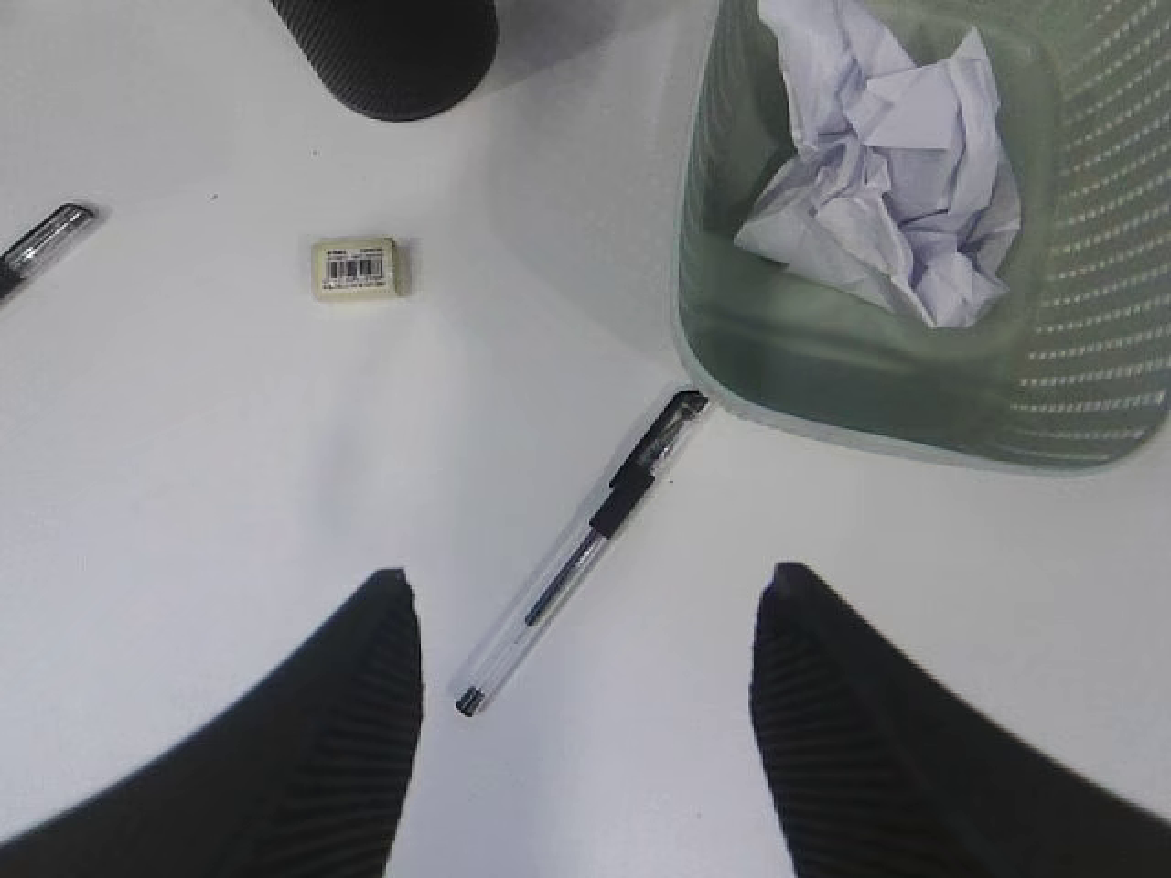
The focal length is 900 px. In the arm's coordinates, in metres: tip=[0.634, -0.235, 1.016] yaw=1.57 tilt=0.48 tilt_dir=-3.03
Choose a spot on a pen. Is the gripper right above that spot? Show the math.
Pen: at (551, 589)
Where the gripper would land: (602, 499)
Offset right in the image ≈ -0.020 m
Offset up in the image ≈ -0.035 m
Image right, in the arm's axes = (cos(yaw), sin(yaw)) = (cos(1.57), sin(1.57)) = (0.001, 1.000)
Image up, in the arm's axes = (-sin(yaw), cos(yaw)) = (-1.000, 0.001)
Move = offset right * image right + offset up * image up = -0.020 * (0.001, 1.000) + (-0.035) * (-1.000, 0.001) = (0.035, -0.020) m
New position = tip + move = (0.634, -0.235) + (0.035, -0.020) = (0.669, -0.255) m
Distance to move = sqrt(0.035^2 + (-0.020)^2) = 0.040 m
Lined up (within 0.02 m)? 0.040 >= 0.02, so no
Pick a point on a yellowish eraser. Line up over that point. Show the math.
Yellowish eraser: at (355, 269)
Where the gripper would land: (602, 499)
Offset right in the image ≈ -0.097 m
Offset up in the image ≈ 0.091 m
Image right, in the arm's axes = (cos(yaw), sin(yaw)) = (cos(1.57), sin(1.57)) = (0.001, 1.000)
Image up, in the arm's axes = (-sin(yaw), cos(yaw)) = (-1.000, 0.001)
Move = offset right * image right + offset up * image up = -0.097 * (0.001, 1.000) + 0.091 * (-1.000, 0.001) = (-0.091, -0.097) m
New position = tip + move = (0.634, -0.235) + (-0.091, -0.097) = (0.543, -0.332) m
Distance to move = sqrt((-0.091)^2 + (-0.097)^2) = 0.133 m
Lined up to begin with (within 0.02 m)? 0.133 >= 0.02, so no
